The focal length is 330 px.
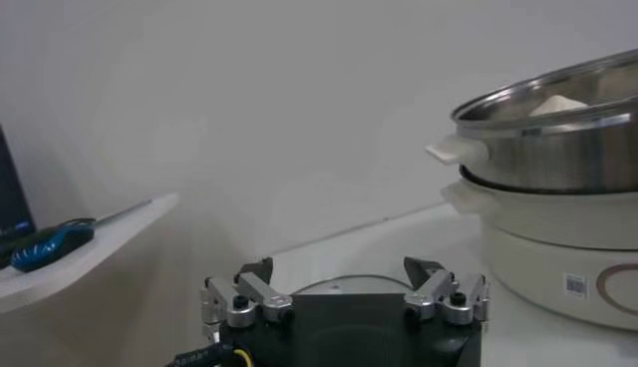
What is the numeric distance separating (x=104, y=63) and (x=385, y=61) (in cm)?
54.7

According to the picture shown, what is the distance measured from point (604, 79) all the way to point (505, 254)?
0.291 metres

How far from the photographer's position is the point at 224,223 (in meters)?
0.719

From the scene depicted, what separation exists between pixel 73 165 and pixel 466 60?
2.707 ft

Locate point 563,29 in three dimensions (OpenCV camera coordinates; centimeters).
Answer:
(45.9, -29.9, 61.2)

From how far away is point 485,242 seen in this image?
400mm

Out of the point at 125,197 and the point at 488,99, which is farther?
the point at 125,197

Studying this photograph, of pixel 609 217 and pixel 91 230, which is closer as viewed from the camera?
pixel 609 217

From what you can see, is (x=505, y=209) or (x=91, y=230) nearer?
(x=505, y=209)

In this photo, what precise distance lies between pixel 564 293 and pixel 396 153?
1.362ft

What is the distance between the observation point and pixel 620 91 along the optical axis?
0.430m

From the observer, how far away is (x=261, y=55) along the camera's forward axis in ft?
2.077

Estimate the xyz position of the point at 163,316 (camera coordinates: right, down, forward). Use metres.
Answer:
(-0.366, 0.300, 0.770)

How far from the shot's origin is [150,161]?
2.233 feet

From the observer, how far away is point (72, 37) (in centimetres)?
62.2

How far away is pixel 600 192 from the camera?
26.2 cm

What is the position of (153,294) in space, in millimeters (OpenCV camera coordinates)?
(-384, 244, 755)

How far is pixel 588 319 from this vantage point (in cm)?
30.6

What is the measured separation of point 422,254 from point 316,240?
0.262 meters

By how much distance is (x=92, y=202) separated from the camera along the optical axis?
2.288 feet

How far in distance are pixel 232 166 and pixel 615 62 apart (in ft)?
2.088

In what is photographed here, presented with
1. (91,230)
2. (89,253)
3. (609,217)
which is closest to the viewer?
(609,217)

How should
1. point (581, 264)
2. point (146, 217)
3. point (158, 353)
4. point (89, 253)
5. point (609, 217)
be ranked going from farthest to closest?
point (158, 353)
point (146, 217)
point (89, 253)
point (581, 264)
point (609, 217)
